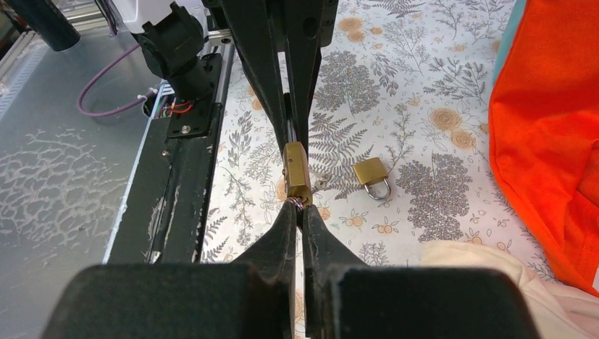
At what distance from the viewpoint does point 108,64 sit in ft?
2.16

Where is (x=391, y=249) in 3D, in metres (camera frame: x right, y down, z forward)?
(0.105, 0.091, 0.353)

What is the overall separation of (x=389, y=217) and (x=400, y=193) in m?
0.04

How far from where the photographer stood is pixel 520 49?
297 millimetres

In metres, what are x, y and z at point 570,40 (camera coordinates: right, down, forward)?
(0.240, -0.114, 0.273)

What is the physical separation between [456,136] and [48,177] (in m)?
0.63

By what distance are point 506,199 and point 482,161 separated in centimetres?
5.7

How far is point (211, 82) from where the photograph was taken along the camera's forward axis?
552 mm

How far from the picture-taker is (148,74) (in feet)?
2.03

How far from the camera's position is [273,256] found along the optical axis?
0.279 feet

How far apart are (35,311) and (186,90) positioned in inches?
14.19

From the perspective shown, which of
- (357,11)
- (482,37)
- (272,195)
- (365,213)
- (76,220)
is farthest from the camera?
(357,11)

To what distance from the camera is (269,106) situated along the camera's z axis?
167 mm

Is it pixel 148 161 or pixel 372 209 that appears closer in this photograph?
pixel 372 209

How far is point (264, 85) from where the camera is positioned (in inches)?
6.32

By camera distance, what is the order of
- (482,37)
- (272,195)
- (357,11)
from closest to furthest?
(272,195)
(482,37)
(357,11)

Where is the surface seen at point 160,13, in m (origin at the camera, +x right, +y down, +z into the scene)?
(-0.186, -0.208, 0.419)

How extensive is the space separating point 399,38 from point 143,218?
1.659ft

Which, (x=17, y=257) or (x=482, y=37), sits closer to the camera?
(x=17, y=257)

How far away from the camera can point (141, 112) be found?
0.56 m

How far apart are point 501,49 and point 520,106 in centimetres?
6.6

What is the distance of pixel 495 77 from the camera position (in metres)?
0.36

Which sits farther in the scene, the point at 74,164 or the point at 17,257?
the point at 74,164
